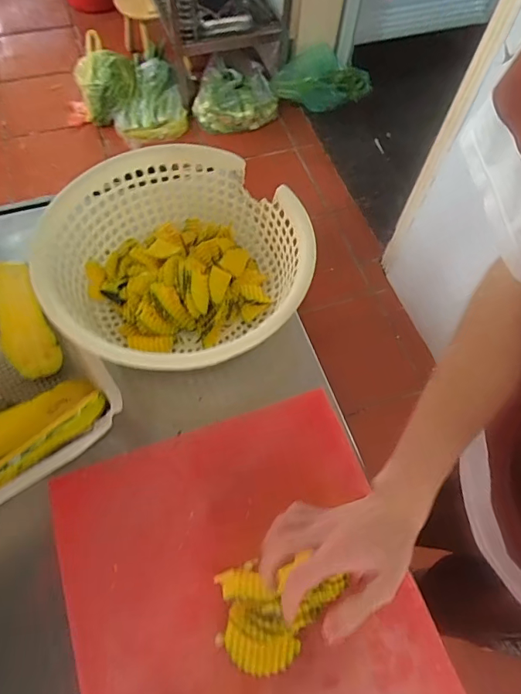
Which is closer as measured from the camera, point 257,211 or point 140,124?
point 257,211

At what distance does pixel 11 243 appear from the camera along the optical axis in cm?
68.9

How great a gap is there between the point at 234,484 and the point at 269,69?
249.2 cm

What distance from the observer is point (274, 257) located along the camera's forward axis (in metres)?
0.667

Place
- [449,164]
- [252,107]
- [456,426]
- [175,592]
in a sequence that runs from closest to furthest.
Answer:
[456,426] < [175,592] < [449,164] < [252,107]

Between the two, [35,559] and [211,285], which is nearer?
[35,559]

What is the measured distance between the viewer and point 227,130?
2.285 meters

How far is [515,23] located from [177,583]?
1.255 m

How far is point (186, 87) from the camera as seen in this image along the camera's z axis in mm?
2413

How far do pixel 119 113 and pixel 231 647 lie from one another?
240.0 cm

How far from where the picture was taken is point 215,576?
47.2 cm

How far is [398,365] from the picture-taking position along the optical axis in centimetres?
177.6

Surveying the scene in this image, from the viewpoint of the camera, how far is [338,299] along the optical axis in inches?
68.35

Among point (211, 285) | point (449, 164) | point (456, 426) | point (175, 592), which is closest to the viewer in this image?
point (456, 426)

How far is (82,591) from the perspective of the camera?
0.459 m

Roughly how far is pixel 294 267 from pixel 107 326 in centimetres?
27.8

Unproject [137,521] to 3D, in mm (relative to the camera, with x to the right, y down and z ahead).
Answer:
(-138, 196, 494)

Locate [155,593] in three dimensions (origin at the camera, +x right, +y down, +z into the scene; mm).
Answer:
(-112, 263, 467)

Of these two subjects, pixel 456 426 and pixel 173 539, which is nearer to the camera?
pixel 456 426

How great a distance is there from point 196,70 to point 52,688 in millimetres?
2665

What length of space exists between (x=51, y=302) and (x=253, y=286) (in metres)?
0.264

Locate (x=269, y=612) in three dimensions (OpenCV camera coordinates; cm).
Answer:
(0.9, 26.6, 43.8)

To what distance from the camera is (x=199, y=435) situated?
544 millimetres
